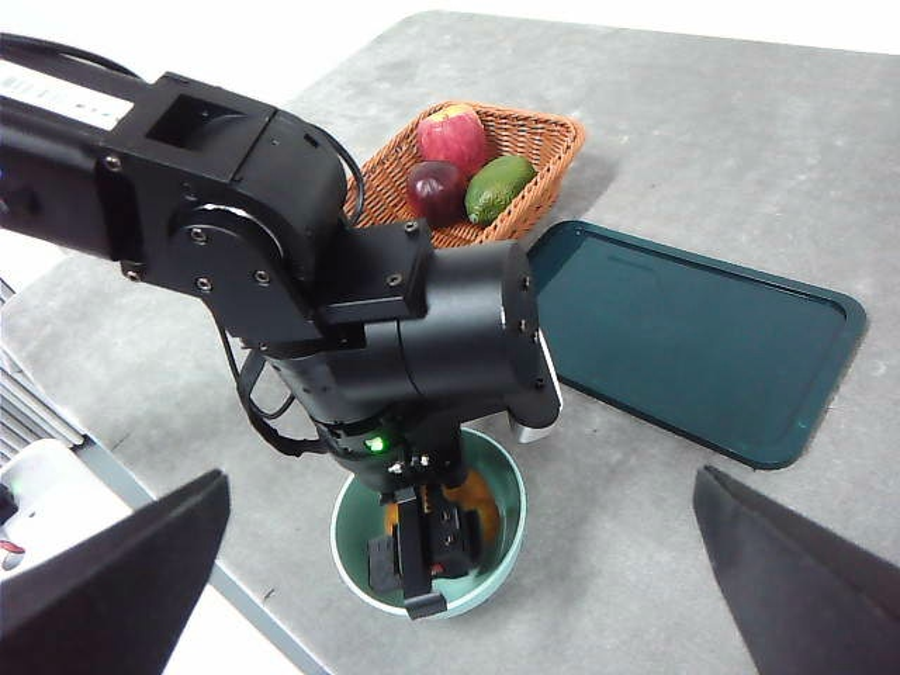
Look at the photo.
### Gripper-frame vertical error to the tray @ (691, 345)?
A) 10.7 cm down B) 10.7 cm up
A

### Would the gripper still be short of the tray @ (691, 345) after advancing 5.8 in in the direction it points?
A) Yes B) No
A

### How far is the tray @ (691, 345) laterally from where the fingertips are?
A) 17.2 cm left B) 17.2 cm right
B

